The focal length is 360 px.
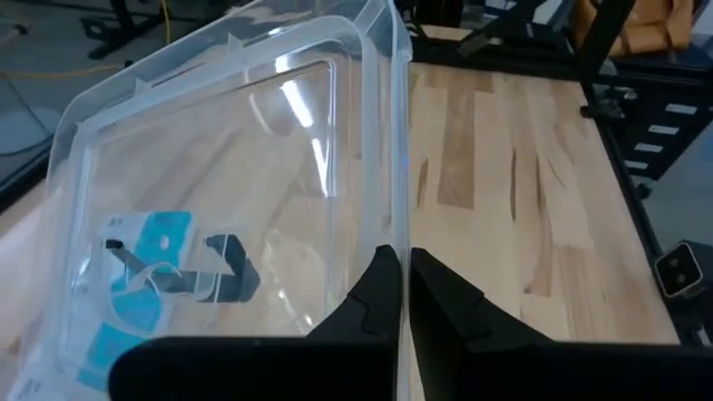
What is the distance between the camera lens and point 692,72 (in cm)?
63.2

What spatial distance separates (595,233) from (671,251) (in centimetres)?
7.1

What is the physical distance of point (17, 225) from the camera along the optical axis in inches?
15.81

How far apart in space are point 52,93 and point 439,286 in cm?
296.1

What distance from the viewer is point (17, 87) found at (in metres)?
2.257

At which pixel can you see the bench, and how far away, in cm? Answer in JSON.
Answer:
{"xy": [524, 189], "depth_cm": 46.0}

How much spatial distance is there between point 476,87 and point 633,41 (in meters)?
1.029

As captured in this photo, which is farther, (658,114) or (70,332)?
(658,114)

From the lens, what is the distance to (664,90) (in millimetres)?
621

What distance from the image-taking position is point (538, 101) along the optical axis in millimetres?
606

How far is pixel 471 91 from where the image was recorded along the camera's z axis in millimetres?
623

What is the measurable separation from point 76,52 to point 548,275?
335.9 cm

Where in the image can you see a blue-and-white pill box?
[145,262]

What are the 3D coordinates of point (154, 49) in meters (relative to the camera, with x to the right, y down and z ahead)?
(-1.512, -1.139, 2.628)

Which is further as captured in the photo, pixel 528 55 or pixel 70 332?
pixel 528 55

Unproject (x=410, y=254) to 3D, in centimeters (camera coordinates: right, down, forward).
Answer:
(1.4, 1.4, 10.1)

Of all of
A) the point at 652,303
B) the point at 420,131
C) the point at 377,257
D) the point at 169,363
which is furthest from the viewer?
the point at 420,131

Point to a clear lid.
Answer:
(222,167)

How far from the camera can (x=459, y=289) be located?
0.251ft

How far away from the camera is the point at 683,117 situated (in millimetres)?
639
